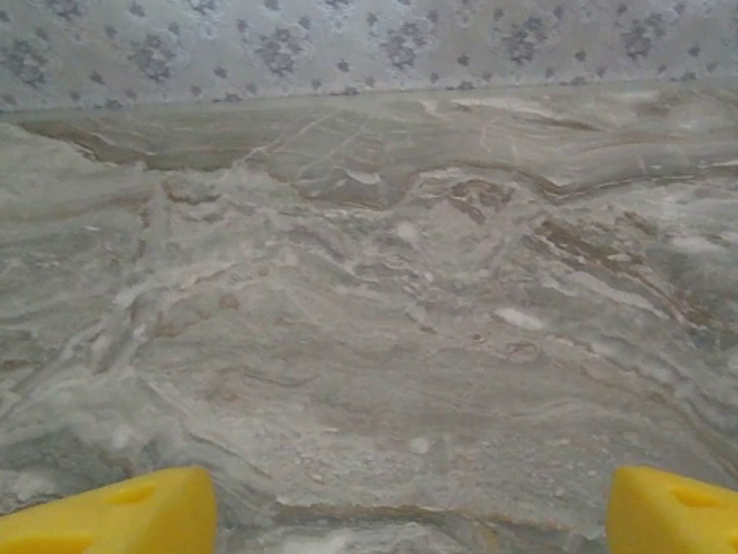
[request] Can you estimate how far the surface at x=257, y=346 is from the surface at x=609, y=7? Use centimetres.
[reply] 43.9 cm
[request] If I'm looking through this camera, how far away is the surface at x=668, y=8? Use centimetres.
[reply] 55.2 cm
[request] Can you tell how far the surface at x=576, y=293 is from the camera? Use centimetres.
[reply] 42.5 cm
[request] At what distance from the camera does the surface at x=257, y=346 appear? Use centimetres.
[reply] 40.9 cm
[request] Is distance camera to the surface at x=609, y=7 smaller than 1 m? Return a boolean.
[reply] True
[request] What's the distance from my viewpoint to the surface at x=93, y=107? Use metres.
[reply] 0.611 m
